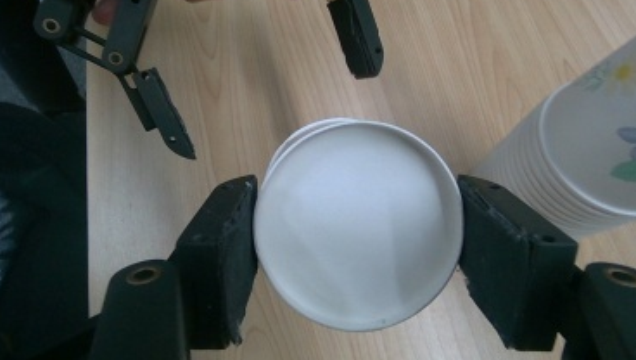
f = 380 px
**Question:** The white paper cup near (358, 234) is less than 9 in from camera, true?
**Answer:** yes

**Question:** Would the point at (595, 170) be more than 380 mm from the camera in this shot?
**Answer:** no

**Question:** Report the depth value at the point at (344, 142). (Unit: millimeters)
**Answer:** approximately 88 mm

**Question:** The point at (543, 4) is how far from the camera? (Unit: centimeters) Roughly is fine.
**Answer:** approximately 33 cm

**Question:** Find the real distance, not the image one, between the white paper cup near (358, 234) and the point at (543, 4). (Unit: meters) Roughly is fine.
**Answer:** approximately 0.36 m

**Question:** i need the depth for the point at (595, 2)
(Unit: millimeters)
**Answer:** approximately 335 mm

